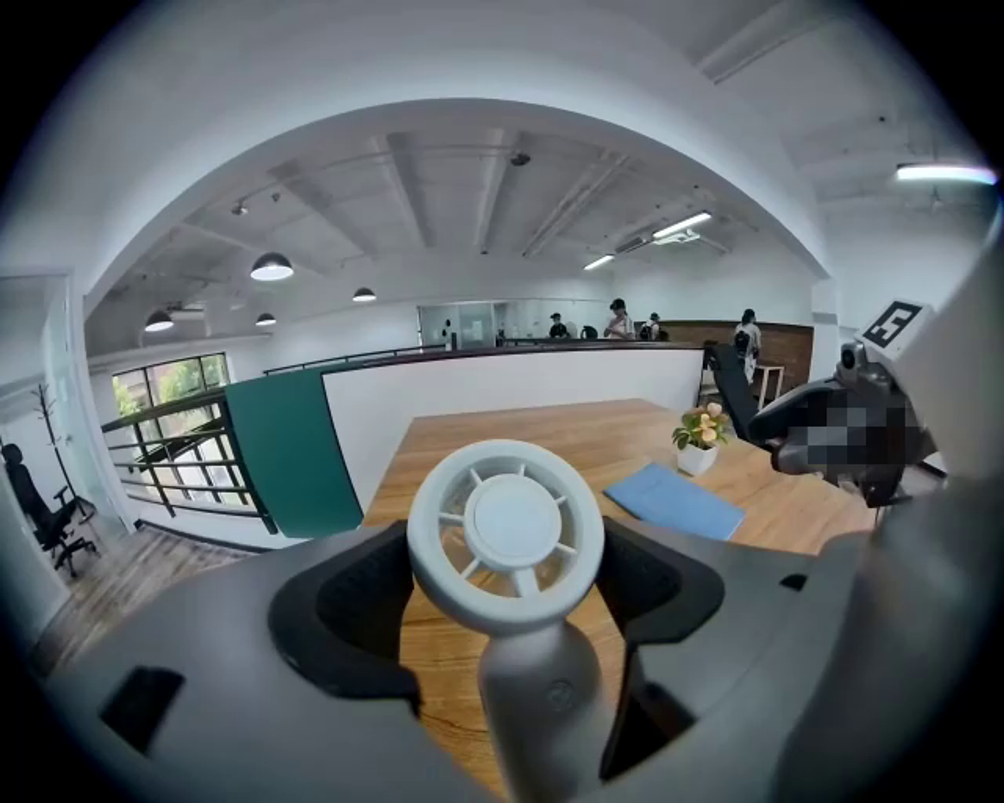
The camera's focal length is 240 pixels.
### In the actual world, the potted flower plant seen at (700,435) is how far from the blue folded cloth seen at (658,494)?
~16.2cm

